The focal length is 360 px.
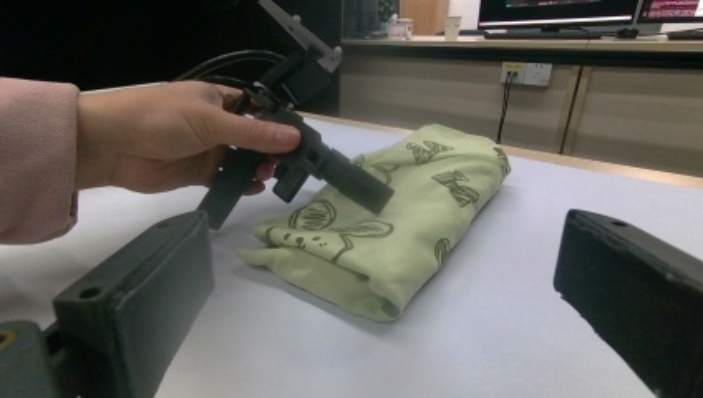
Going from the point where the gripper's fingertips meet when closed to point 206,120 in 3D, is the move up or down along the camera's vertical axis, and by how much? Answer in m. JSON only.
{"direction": "up", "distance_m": 0.056}

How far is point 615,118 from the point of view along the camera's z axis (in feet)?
4.148

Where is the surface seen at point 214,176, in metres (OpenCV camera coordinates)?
(-0.105, -0.017, 0.277)

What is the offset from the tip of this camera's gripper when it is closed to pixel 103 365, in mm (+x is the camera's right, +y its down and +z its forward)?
(-47, 19, -57)

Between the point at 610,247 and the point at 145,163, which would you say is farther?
the point at 145,163

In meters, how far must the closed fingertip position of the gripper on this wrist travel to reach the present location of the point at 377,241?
0.117

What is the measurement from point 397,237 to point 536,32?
1559 millimetres

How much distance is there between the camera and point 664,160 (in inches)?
48.06

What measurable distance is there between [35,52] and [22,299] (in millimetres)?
733

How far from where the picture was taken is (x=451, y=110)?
62.84 inches

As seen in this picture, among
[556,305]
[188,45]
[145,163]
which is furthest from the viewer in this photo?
[188,45]

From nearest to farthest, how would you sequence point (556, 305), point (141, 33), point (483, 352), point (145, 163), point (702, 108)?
point (483, 352) < point (556, 305) < point (145, 163) < point (141, 33) < point (702, 108)

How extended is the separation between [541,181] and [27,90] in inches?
15.95

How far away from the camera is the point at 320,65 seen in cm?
26.2

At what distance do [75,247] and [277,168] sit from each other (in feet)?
0.566

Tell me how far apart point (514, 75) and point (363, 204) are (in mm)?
1365

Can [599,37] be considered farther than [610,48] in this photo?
Yes

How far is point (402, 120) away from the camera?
1770 mm

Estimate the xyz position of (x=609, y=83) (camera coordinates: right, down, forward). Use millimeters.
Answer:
(895, -398, 1239)

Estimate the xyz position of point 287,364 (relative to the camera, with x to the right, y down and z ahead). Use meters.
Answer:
(-0.032, 0.084, 0.182)

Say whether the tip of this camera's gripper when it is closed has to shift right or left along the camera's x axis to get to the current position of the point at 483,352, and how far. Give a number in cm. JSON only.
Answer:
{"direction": "right", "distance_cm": 5.9}

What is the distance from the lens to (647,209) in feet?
1.006

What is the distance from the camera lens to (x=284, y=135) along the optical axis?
0.780 feet

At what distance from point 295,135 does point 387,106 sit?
1626 millimetres

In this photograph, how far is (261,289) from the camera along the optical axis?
23.2cm

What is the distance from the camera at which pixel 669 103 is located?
116.5cm

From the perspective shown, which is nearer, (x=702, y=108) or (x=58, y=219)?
(x=58, y=219)
